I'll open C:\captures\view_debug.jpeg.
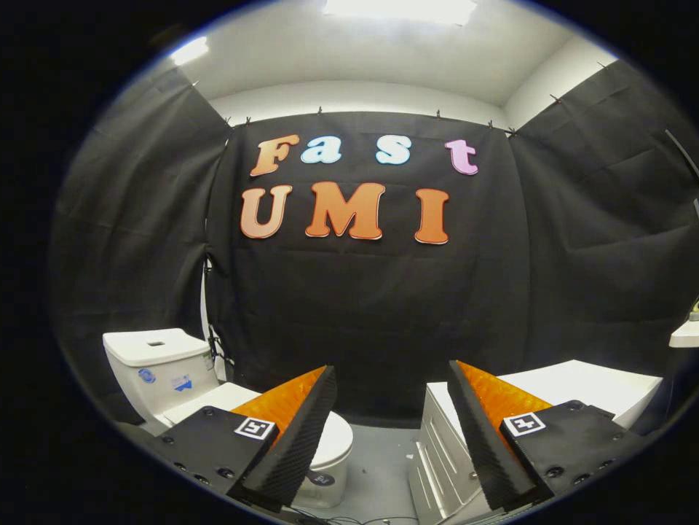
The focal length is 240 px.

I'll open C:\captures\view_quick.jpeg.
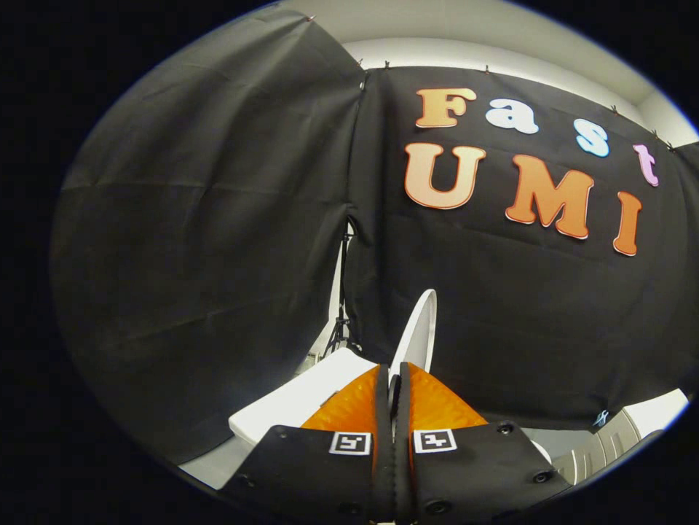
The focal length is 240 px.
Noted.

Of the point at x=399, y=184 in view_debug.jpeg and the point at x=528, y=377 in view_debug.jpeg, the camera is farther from the point at x=399, y=184 in view_debug.jpeg.
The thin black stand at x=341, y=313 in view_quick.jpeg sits 140.3cm from the camera.
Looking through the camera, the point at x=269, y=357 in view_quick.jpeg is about 93.8cm away.
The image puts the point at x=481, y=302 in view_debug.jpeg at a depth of 105.9cm.
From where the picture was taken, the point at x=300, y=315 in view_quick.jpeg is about 109.0cm away.
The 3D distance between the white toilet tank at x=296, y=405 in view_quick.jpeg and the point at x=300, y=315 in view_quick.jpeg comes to 72.0cm.
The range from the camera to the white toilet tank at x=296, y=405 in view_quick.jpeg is 38.1cm.
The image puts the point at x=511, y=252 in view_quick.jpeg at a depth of 77.7cm.
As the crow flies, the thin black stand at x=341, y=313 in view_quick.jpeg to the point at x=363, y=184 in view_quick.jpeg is 85.8cm.
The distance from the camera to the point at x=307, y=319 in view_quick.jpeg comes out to 114.0cm.
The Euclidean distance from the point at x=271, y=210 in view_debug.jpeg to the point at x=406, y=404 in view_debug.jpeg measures 148.4cm.
